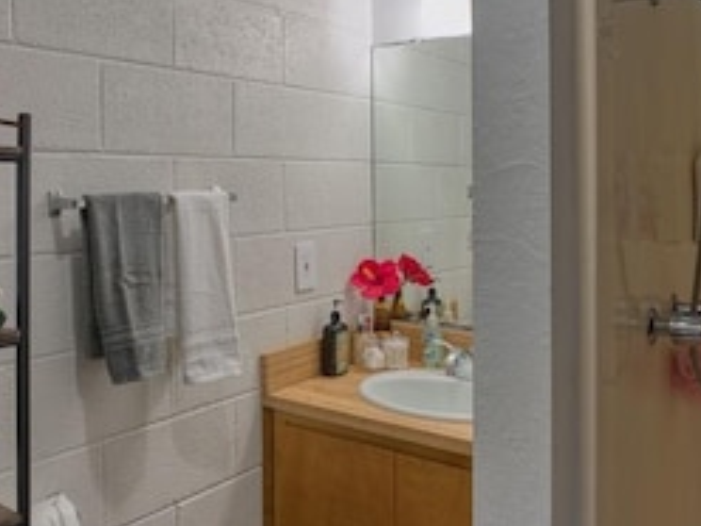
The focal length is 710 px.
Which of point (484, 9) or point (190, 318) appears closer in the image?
point (484, 9)

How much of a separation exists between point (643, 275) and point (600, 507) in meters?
0.46

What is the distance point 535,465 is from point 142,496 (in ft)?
3.58

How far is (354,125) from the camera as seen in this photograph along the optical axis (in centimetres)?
234

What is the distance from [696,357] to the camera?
5.51ft

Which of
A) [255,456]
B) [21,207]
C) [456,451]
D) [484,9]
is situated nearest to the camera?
[484,9]

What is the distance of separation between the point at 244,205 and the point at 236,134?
199mm

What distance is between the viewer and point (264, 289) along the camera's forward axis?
81.0 inches

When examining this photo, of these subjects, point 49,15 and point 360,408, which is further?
point 360,408

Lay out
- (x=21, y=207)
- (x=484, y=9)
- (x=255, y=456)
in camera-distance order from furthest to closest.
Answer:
(x=255, y=456)
(x=21, y=207)
(x=484, y=9)

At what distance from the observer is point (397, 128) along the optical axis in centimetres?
238

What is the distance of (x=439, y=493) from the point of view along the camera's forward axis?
1804 mm

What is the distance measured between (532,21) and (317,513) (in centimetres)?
150

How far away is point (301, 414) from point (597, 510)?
104cm

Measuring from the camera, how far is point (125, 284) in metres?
1.58

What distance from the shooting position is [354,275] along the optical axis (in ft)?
7.65

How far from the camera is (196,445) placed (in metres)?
1.92

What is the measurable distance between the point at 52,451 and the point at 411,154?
1.40 meters

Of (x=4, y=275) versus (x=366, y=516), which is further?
(x=366, y=516)

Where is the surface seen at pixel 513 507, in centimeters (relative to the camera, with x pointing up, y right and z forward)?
(-34, 22, 108)

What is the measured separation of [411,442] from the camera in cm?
182

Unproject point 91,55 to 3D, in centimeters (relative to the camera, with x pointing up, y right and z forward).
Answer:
(47, -59, 153)

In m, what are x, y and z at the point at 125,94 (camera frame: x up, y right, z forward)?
(0.40, -0.54, 1.61)
